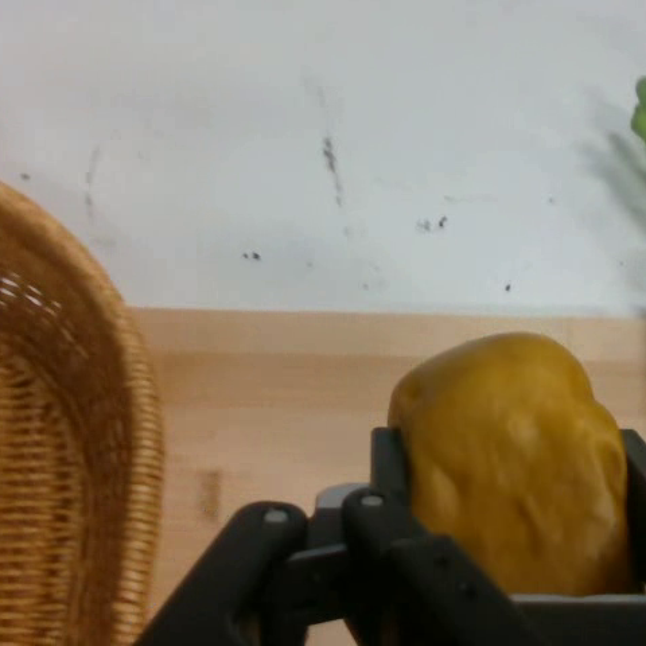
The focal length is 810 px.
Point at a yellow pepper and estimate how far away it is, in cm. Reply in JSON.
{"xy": [517, 459], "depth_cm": 15.1}
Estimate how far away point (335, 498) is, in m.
0.14
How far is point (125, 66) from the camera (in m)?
0.41
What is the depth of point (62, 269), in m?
0.28
